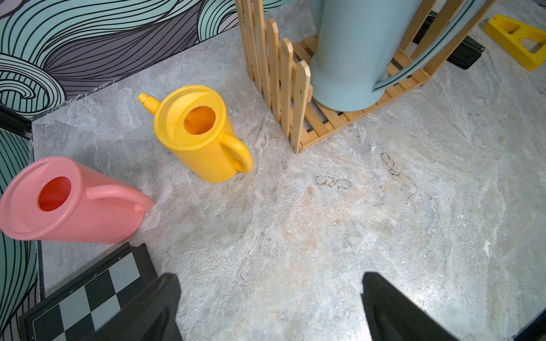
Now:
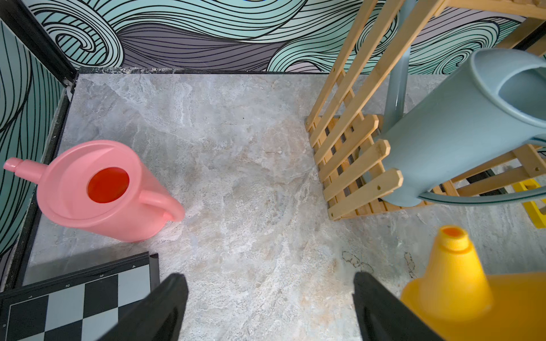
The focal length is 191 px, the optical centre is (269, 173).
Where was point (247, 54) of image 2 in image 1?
[172, 32]
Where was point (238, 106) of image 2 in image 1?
[179, 86]
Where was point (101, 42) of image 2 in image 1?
[35, 83]
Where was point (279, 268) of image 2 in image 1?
[256, 215]
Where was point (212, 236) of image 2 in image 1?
[187, 211]
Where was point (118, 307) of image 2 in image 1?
[116, 293]
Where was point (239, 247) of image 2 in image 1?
[215, 211]
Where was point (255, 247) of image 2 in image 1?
[229, 205]
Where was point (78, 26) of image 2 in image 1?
[7, 77]
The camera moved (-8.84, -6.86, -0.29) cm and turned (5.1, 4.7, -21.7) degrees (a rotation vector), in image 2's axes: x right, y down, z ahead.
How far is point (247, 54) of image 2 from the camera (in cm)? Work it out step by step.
In image 1: (172, 32)
Lens distortion: small, but non-square pixels can throw off triangulation
Depth by eye ≈ 46.3 cm
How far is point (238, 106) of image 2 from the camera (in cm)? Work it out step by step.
In image 1: (179, 86)
Lens distortion: small, but non-square pixels can throw off triangulation
Depth by eye ≈ 42.3 cm
